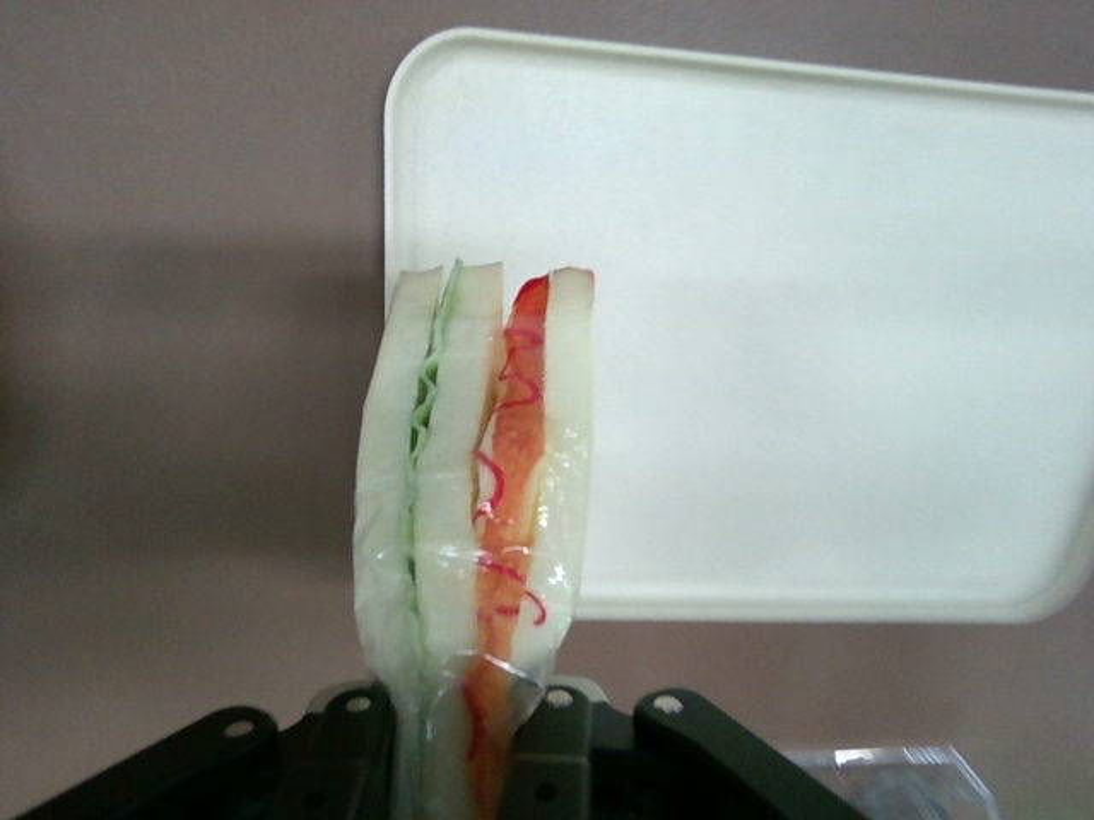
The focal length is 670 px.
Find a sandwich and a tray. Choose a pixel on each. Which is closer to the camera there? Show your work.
Sandwich: at (477, 513), depth ~ 12.7 cm
Tray: at (804, 342), depth ~ 32.4 cm
Compare the depths: 12.7 < 32.4
Closer to the camera: sandwich
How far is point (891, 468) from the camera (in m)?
0.353
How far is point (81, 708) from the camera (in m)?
0.361
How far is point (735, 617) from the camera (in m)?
0.377
